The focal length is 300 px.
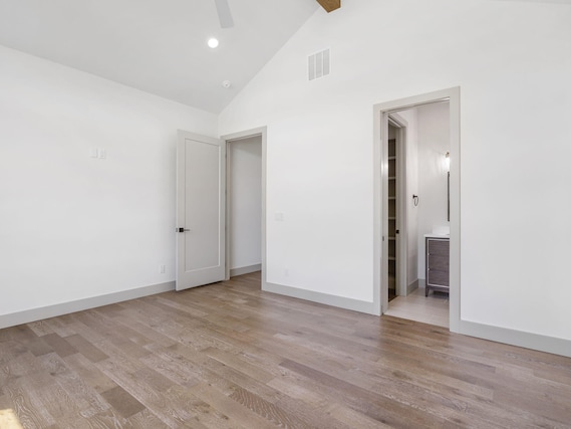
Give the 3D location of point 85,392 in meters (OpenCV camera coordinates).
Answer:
(-1.33, 1.19, 2.09)

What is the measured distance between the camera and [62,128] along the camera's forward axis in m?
3.66

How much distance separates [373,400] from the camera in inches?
74.9

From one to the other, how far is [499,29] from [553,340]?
9.01 ft

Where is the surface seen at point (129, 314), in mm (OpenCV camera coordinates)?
(-1807, 1170, 3616)

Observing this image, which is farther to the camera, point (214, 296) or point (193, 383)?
point (214, 296)

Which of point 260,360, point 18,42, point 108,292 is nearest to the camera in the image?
point 260,360

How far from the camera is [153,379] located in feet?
7.29

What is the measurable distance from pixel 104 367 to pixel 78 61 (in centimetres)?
342

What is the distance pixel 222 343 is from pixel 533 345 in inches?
107

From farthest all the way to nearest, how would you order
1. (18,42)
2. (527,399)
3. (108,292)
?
1. (108,292)
2. (18,42)
3. (527,399)

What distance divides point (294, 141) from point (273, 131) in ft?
1.44

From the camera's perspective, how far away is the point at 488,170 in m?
2.73

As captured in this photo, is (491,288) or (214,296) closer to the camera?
(491,288)

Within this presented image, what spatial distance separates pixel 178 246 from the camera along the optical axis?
15.0 feet

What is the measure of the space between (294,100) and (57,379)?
12.6ft

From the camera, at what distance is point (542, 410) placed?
1.76 metres

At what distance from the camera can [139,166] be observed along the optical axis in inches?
172

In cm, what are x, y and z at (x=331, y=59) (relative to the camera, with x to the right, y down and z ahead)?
(59, -196, 383)

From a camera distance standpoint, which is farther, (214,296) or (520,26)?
(214,296)

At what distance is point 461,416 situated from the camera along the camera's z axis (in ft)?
5.66

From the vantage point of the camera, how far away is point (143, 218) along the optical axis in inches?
174

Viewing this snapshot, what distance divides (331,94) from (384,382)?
126 inches
